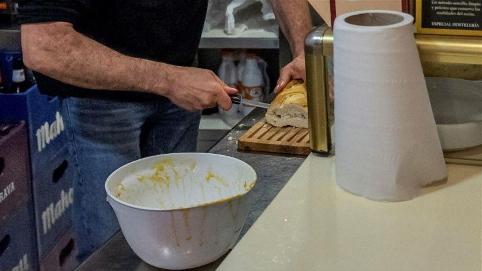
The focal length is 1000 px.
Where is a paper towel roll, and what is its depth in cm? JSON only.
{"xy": [382, 108], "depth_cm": 149.6}
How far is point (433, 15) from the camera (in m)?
1.566
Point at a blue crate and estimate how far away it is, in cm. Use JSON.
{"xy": [53, 200], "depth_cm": 294.6}
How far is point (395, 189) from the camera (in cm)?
153.3
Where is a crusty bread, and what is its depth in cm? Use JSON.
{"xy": [289, 106], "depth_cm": 204.0}
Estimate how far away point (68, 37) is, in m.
1.927
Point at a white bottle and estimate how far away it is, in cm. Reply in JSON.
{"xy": [228, 77], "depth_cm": 309.9}
